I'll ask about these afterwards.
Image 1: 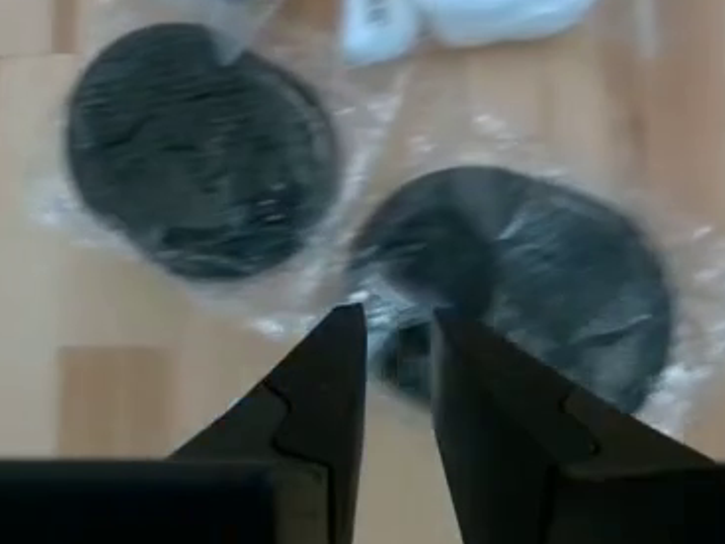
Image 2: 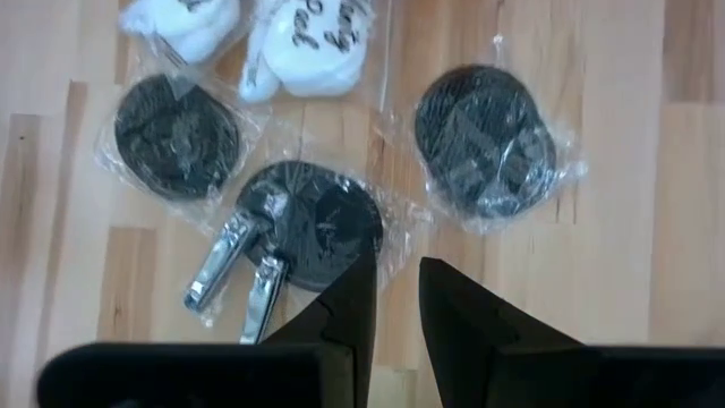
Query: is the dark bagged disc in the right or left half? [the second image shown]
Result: Right
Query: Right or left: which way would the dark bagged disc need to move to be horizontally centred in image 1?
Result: Right
